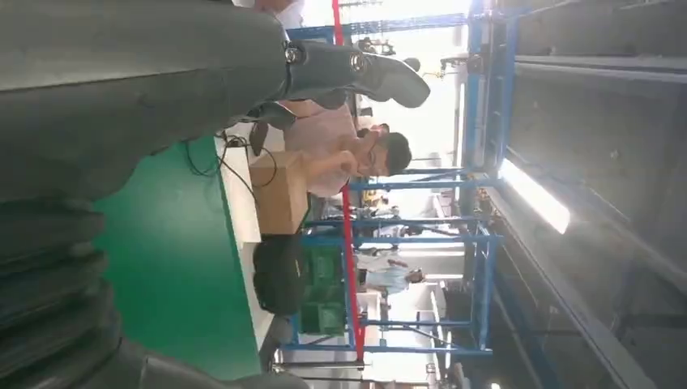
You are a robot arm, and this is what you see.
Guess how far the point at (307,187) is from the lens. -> 1233 millimetres
